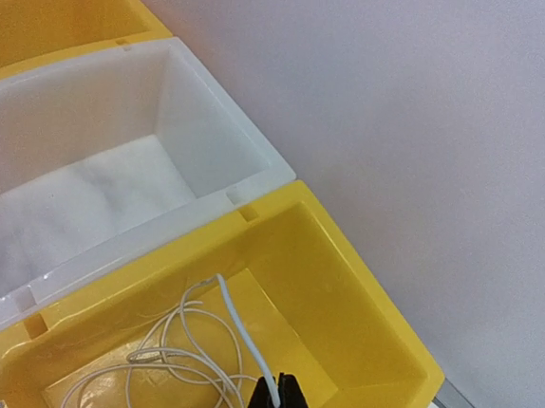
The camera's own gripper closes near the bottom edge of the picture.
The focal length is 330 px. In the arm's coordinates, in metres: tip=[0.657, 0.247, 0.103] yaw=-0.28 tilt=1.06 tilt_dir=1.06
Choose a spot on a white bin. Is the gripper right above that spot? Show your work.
White bin: at (118, 149)
Where the gripper would land: (217, 396)
Gap right in the picture ≈ -0.085 m
Gap up in the picture ≈ 0.150 m
Picture right, in the arm's axes = (cos(yaw), sin(yaw)) = (cos(-0.28), sin(-0.28)) = (0.961, -0.276)
Picture up, in the arm's axes = (-sin(yaw), cos(yaw)) = (0.276, 0.961)
Move = gap right * picture right + gap up * picture up = -0.085 * (0.961, -0.276) + 0.150 * (0.276, 0.961) = (-0.040, 0.168) m
New position = tip + move = (0.657, 0.247) + (-0.040, 0.168) = (0.617, 0.415) m
Length of the move = sqrt((-0.040)^2 + 0.168^2) = 0.173 m
Lined up (within 0.02 m)? 0.173 >= 0.02, so no
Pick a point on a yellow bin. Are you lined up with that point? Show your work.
Yellow bin: at (321, 320)
Where the gripper would land: (217, 396)
Gap right in the picture ≈ 0.046 m
Gap up in the picture ≈ 0.039 m
Picture right, in the arm's axes = (cos(yaw), sin(yaw)) = (cos(-0.28), sin(-0.28)) = (0.961, -0.276)
Picture up, in the arm's axes = (-sin(yaw), cos(yaw)) = (0.276, 0.961)
Move = gap right * picture right + gap up * picture up = 0.046 * (0.961, -0.276) + 0.039 * (0.276, 0.961) = (0.055, 0.025) m
New position = tip + move = (0.657, 0.247) + (0.055, 0.025) = (0.712, 0.272) m
Length of the move = sqrt(0.055^2 + 0.025^2) = 0.060 m
Lined up (within 0.02 m)? 0.060 >= 0.02, so no
